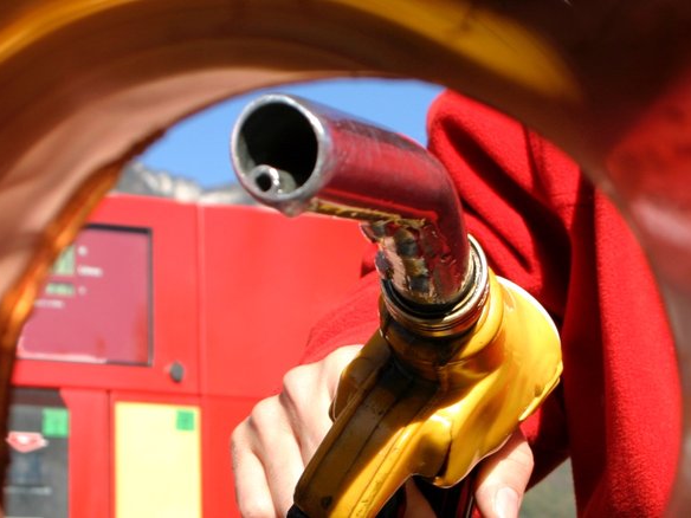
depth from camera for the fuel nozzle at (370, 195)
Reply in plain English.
Measured from the camera, the fuel nozzle at (370, 195) is 80.1cm away.

